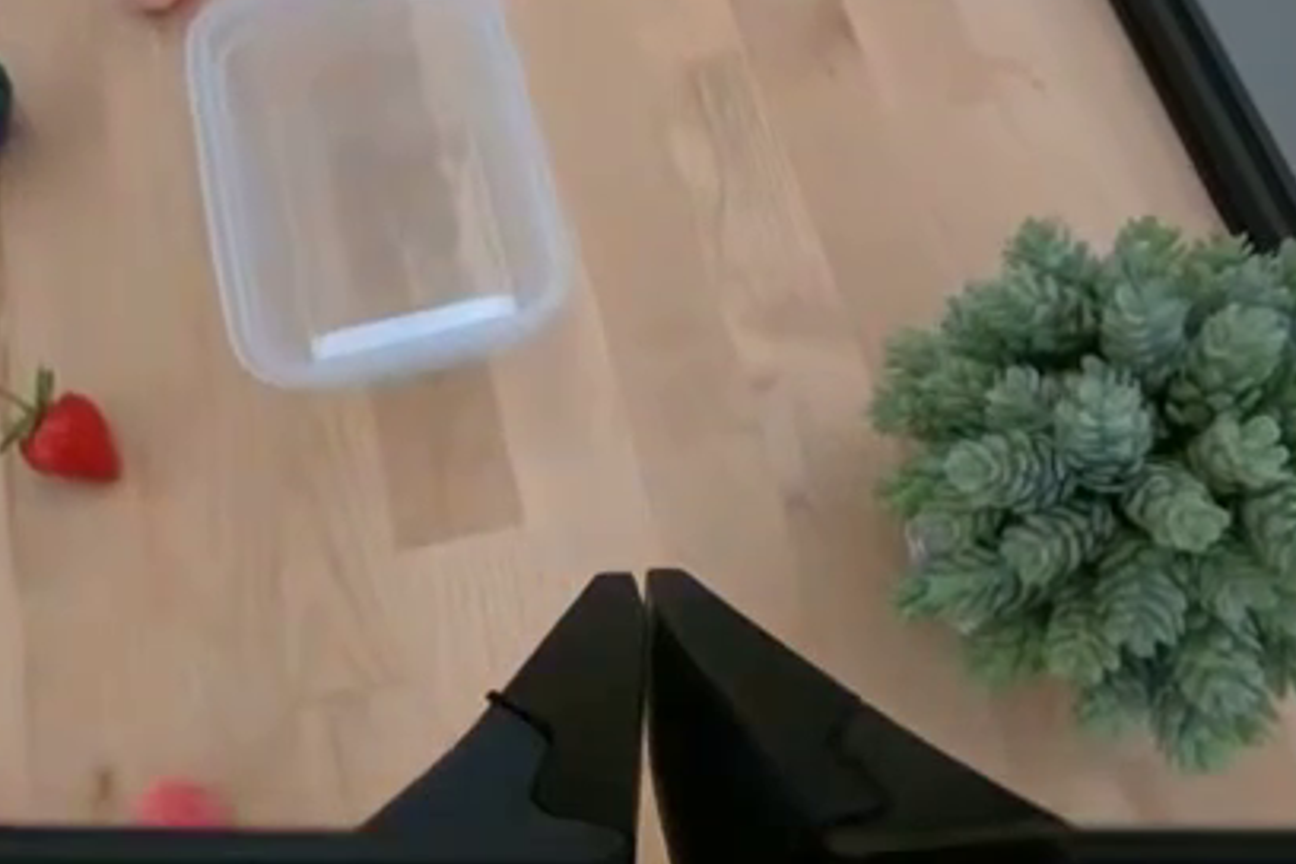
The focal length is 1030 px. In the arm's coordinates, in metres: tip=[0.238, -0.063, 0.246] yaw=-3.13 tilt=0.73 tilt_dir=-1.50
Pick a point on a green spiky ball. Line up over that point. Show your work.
Green spiky ball: at (1183, 481)
Going straight down, the gripper lands at: (605, 768)
Offset right in the image ≈ 0.140 m
Offset up in the image ≈ 0.058 m
Image right, in the arm's axes = (cos(yaw), sin(yaw)) = (cos(-3.13), sin(-3.13)) = (-1.000, -0.012)
Image up, in the arm's axes = (-sin(yaw), cos(yaw)) = (0.012, -1.000)
Move = offset right × image right + offset up × image up = 0.140 × (-1.000, -0.012) + 0.058 × (0.012, -1.000) = (-0.139, -0.060) m
Target = tip + move = (0.238, -0.063) + (-0.139, -0.060) = (0.099, -0.123) m
Distance to move = √((-0.139)² + (-0.060)²) = 0.151 m
Lined up before moving (within 0.02 m)? 0.151 ≥ 0.02, so no
